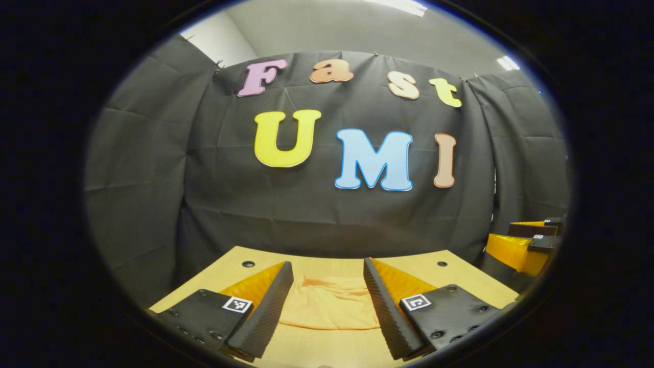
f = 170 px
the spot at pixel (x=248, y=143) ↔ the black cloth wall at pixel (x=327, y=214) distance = 574 mm
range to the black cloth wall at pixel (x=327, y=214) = 739 mm
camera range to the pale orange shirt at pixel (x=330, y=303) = 372 mm
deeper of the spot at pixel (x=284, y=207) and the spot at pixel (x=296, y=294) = the spot at pixel (x=284, y=207)
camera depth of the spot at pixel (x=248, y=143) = 749 mm
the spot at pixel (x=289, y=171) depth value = 745 mm
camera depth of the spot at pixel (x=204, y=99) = 739 mm
